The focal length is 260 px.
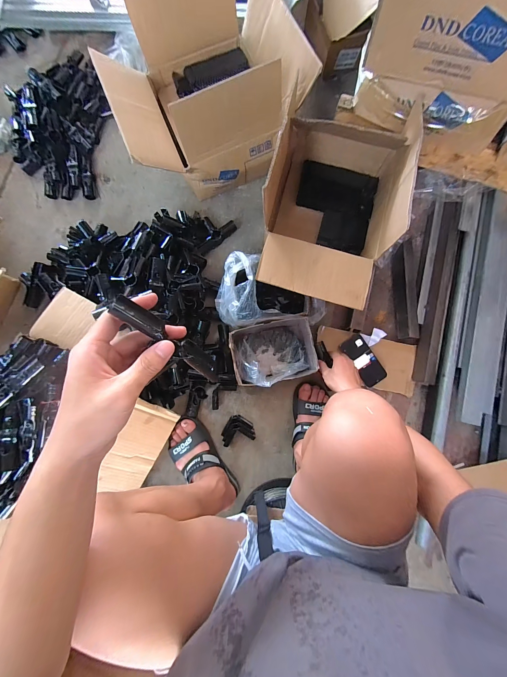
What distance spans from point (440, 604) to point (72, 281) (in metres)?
0.839

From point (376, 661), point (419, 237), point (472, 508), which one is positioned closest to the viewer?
point (376, 661)

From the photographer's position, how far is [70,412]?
21.6 cm

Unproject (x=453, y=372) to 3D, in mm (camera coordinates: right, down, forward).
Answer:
(518, 88, 662)

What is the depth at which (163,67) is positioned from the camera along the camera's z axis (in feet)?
2.297

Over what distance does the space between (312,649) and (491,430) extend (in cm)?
75.6

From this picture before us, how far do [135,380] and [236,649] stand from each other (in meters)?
0.285

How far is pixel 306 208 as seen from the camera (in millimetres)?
778

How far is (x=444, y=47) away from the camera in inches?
18.01

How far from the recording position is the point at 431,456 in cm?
37.3

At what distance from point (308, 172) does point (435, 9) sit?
1.257 feet

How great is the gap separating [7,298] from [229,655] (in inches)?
35.52

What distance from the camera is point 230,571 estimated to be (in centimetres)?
38.9

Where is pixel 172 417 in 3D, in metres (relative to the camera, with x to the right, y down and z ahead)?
(-0.200, 0.195, 0.629)

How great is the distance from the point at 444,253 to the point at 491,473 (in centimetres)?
60.1

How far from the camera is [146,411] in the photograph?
596 mm

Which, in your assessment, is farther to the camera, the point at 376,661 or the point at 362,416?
the point at 362,416

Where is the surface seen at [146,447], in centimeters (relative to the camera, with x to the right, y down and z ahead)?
(-25.8, 26.2, 61.5)

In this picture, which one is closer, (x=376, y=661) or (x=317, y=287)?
(x=376, y=661)

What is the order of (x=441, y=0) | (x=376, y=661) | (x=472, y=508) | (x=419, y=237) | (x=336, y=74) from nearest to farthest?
(x=376, y=661) < (x=472, y=508) < (x=441, y=0) < (x=419, y=237) < (x=336, y=74)

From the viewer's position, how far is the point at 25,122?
0.745m

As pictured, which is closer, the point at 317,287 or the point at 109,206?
the point at 317,287

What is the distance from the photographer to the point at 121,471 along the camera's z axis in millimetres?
595
